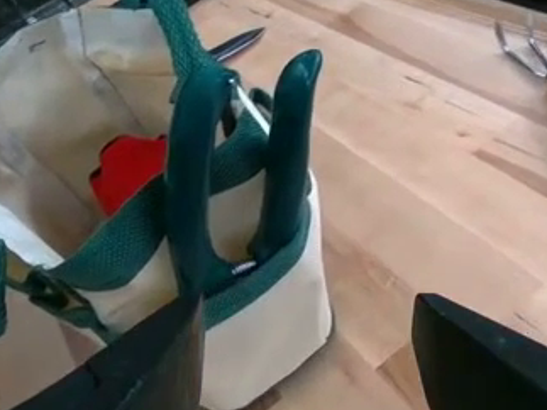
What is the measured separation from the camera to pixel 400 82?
40.2 centimetres

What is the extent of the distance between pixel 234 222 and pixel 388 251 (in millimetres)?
140

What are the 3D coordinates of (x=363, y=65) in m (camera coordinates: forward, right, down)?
(0.432, 0.070, -0.109)

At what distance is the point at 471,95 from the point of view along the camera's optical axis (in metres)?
0.37

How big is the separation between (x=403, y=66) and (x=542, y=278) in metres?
0.21

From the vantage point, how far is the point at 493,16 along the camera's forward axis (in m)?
0.42

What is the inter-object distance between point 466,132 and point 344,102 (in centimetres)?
9.7

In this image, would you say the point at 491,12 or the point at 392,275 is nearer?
the point at 392,275

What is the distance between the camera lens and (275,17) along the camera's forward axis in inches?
20.88

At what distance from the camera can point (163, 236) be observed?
0.586 feet

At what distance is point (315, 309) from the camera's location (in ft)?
0.80

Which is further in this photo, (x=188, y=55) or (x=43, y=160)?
(x=43, y=160)

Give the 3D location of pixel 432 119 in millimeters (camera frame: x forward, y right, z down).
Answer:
(365, 105, -57)

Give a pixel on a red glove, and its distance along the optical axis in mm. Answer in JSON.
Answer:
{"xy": [129, 170], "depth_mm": 307}

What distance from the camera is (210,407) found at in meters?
0.26

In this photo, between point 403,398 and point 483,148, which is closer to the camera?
point 403,398

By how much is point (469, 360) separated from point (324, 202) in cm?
26.4

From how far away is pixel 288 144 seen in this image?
0.17 meters
